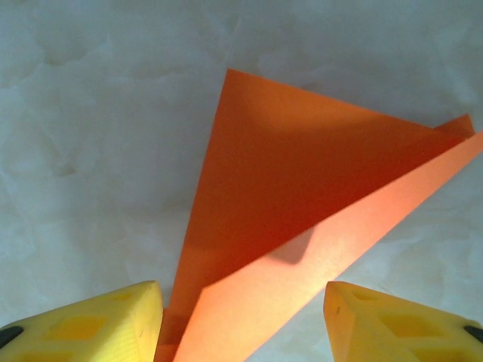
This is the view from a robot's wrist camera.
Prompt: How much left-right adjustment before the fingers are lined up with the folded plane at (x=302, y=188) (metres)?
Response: 0.021 metres right

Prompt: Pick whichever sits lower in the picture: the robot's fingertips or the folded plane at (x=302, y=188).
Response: the robot's fingertips

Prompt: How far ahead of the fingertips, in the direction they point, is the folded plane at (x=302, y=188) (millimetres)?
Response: 26 millimetres

